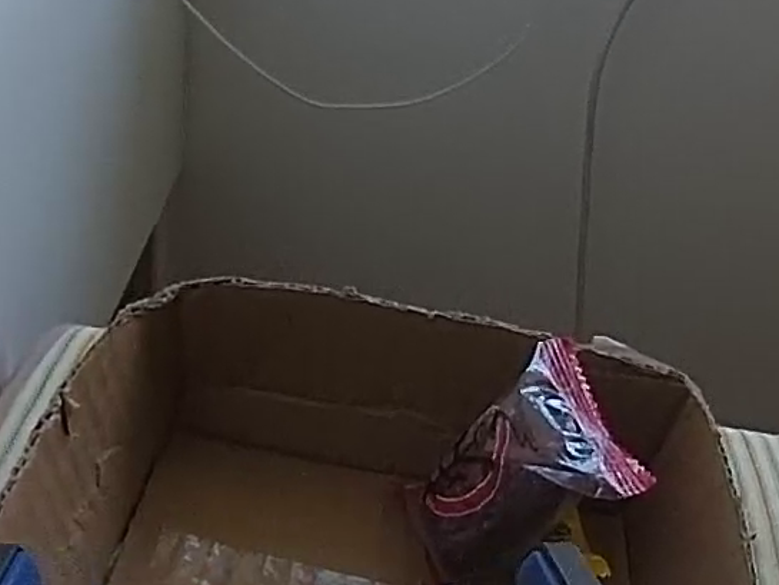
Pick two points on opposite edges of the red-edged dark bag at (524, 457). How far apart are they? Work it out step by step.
Real span ~ 5.6 cm
Edges: (421, 519), (600, 412)
Span in the image = sqrt((600 - 421)**2 + (519 - 412)**2) = 209 px
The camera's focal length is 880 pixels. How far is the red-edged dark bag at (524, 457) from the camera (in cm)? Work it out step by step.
Depth = focal length * real span / span in the image = 880 * 5.6 / 209 = 23.6 cm
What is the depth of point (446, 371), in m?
0.256
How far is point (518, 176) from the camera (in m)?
0.614
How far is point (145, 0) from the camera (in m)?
0.475
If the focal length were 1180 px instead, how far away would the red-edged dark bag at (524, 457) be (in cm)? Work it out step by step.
Depth = focal length * real span / span in the image = 1180 * 5.6 / 209 = 31.6 cm
